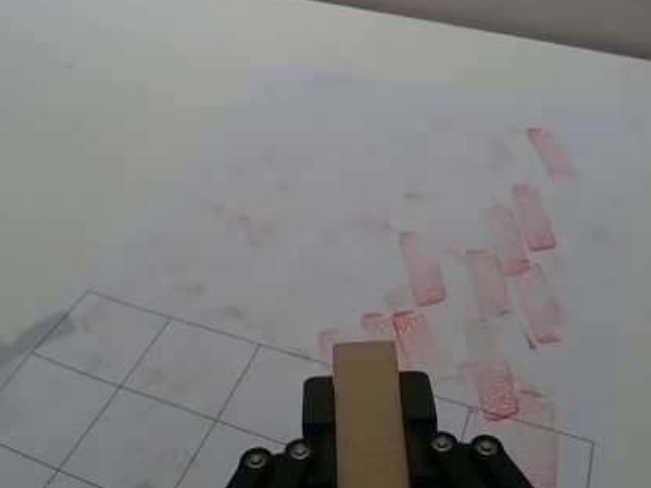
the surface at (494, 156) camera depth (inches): 12.0
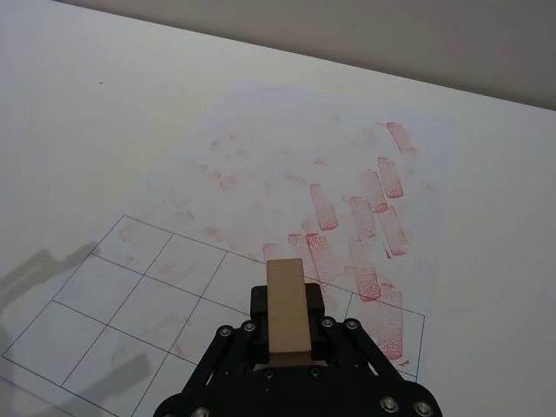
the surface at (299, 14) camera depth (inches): 13.7
